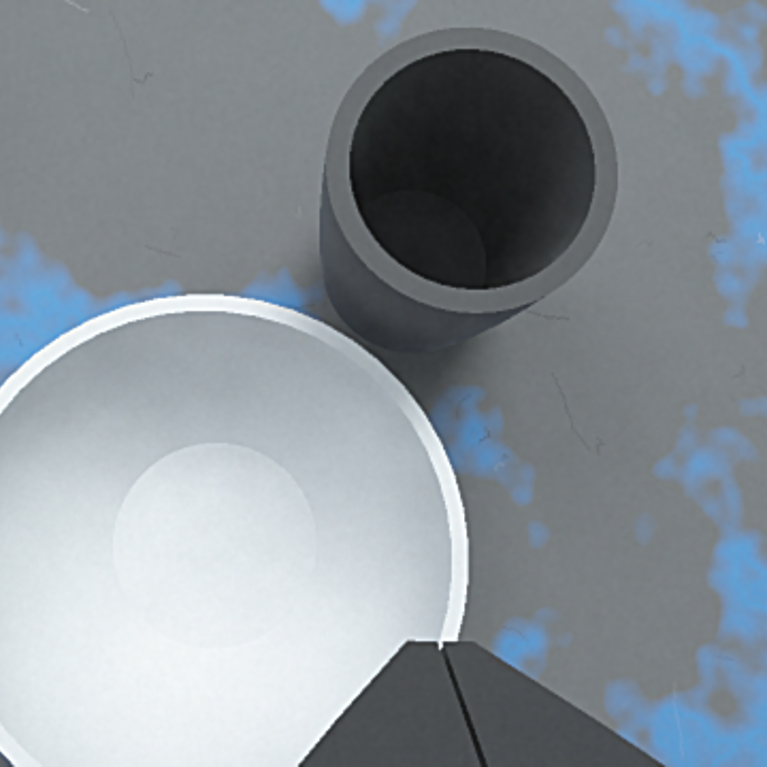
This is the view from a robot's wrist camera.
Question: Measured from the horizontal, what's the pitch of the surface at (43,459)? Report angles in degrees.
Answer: 54

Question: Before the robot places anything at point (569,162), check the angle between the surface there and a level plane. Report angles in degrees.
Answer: 89

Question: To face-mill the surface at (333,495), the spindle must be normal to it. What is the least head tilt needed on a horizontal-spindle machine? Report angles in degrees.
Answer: 52

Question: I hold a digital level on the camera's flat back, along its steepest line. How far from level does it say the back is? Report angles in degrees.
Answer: 9

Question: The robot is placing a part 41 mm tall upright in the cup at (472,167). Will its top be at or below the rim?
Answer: yes

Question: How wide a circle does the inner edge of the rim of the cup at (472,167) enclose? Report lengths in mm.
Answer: 41

